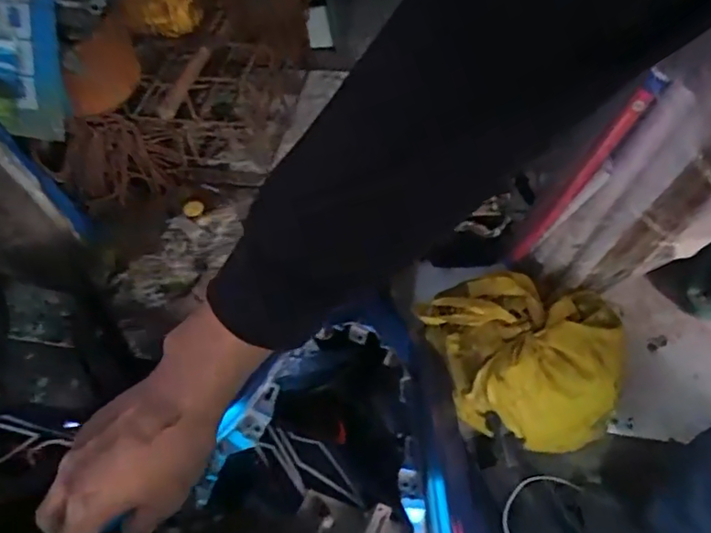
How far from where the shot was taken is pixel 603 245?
781mm

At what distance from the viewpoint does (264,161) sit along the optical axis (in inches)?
45.71

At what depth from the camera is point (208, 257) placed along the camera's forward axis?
1015 millimetres

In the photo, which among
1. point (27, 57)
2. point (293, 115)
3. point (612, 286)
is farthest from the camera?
point (293, 115)

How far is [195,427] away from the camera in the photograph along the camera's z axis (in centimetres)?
30.7

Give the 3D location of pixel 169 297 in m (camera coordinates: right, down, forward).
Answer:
(-0.319, 0.053, 0.979)

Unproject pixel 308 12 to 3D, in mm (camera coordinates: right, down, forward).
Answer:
(-111, -601, 1351)

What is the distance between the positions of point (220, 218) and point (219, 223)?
0.015 m

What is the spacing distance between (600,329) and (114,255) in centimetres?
77.9

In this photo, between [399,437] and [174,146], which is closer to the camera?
[399,437]

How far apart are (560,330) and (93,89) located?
84.4 centimetres

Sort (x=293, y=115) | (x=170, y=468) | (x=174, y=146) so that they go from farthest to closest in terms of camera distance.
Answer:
(x=293, y=115)
(x=174, y=146)
(x=170, y=468)

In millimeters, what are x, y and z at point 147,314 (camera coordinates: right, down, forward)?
(-346, 80, 950)

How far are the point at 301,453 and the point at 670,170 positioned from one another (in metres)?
0.582

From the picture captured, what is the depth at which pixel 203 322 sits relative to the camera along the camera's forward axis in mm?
310

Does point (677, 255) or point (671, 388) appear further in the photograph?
point (671, 388)

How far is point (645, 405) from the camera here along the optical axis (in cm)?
92.0

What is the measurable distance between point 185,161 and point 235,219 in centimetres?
17.7

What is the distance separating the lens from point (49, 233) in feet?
2.870

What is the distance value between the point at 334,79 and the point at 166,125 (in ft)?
1.531

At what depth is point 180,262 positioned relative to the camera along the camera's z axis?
102.1 centimetres

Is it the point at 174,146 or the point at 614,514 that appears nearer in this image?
the point at 614,514

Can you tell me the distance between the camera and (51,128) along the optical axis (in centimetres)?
78.7
